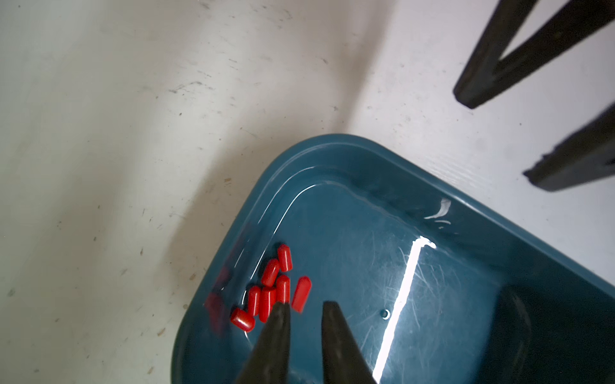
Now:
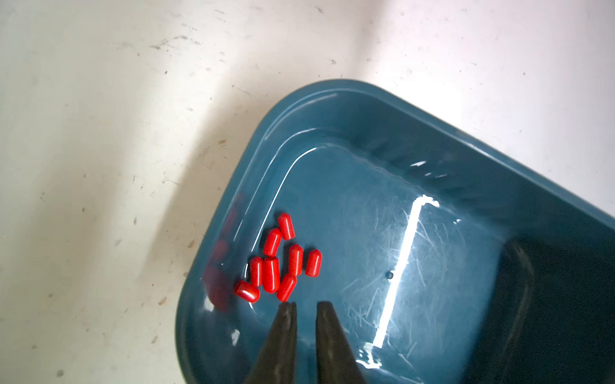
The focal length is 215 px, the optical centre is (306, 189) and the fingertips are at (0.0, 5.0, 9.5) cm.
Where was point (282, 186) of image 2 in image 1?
[284, 218]
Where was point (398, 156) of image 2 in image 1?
[396, 199]
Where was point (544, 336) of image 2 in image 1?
out of view
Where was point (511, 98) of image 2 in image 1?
[508, 147]
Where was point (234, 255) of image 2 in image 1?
[234, 282]
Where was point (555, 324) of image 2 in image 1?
[552, 381]
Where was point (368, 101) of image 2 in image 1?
[368, 154]
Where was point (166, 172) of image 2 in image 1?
[173, 206]
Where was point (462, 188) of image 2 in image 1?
[459, 234]
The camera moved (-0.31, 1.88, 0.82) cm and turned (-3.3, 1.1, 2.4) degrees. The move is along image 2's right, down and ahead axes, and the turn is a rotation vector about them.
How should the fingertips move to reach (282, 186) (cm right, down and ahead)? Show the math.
Match in image 1: (284, 218)
Lens distortion: small, but non-square pixels can throw off triangulation
Depth ≈ 16.1 cm
Right of the camera = (x - centre x) * depth / focal length = (282 - 306) * 16.1 / 215 = -1.8 cm
Down from the camera = (y - centre y) * depth / focal length = (186 - 189) * 16.1 / 215 = -0.2 cm
Offset = (right, down, depth) - fingertips = (-1.8, -0.2, 16.1) - (0.0, 5.0, 9.5) = (-1.8, -5.2, 6.6) cm
Would the fingertips close on that exact spot? no
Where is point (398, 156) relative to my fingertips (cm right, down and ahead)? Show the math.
Match in image 1: (396, 199)
Lens distortion: small, but non-square pixels can throw off triangulation
Depth ≈ 15.6 cm
Right of the camera ≈ 6.6 cm
Down from the camera ≈ -2.2 cm
Offset = (right, down, depth) - fingertips = (6.6, -2.2, 15.6) - (0.0, 5.0, 9.5) = (6.6, -7.2, 6.1) cm
Would the fingertips close on that exact spot? no
